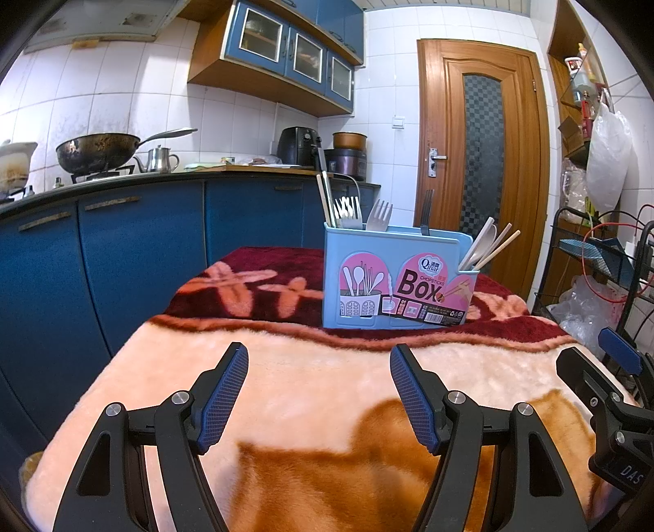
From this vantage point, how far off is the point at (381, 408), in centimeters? 16.4 centimeters
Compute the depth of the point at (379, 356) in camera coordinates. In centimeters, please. 22.0 centimeters
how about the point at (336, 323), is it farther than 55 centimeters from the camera No
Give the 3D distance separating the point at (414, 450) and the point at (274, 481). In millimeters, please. 88 millimeters
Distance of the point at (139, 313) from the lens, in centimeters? 55.9 centimeters
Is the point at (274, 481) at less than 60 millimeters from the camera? No
